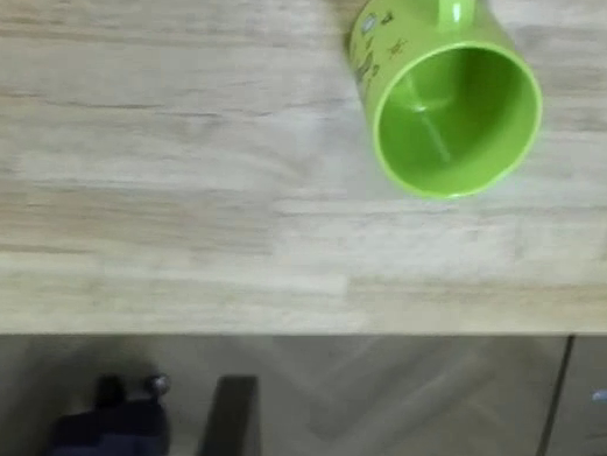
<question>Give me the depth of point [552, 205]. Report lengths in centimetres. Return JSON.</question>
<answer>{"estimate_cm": 58.0}</answer>
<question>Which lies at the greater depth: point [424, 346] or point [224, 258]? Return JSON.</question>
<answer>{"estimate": "point [424, 346]"}</answer>
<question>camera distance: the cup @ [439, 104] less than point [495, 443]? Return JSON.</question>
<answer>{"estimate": true}</answer>
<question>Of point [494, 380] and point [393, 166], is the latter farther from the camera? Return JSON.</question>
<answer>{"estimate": false}</answer>
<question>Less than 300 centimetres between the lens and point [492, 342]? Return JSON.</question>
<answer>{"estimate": true}</answer>
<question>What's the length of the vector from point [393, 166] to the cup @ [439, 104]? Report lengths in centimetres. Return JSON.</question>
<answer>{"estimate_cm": 8.8}</answer>
